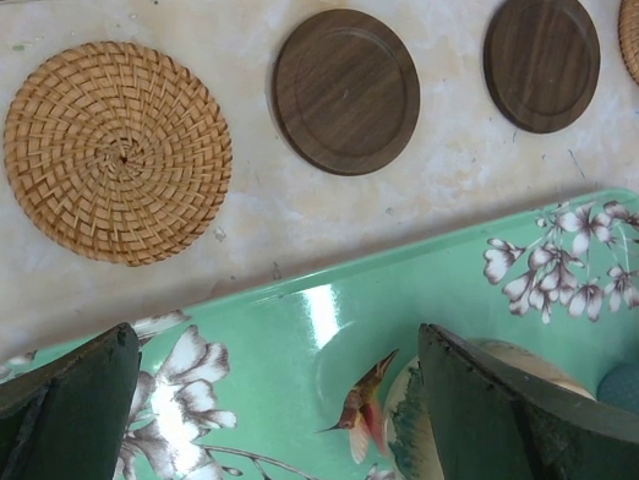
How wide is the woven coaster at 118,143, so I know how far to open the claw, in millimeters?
107 mm
